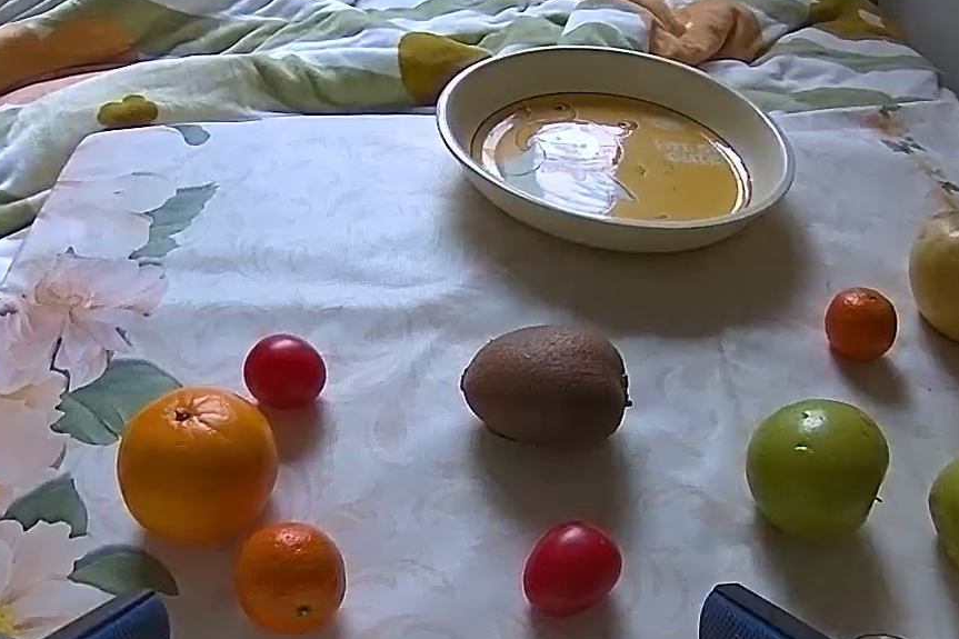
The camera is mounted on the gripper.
If the red cherry tomato at column 572, row 565 slides right in the image, does the sideways gap between it and the small orange fruit at column 196, row 455 get smaller? Answer: no
If the photo is flipped horizontally, on which side of the small orange fruit at column 196, row 455 would the red cherry tomato at column 572, row 565 appear: left or right? Answer: left
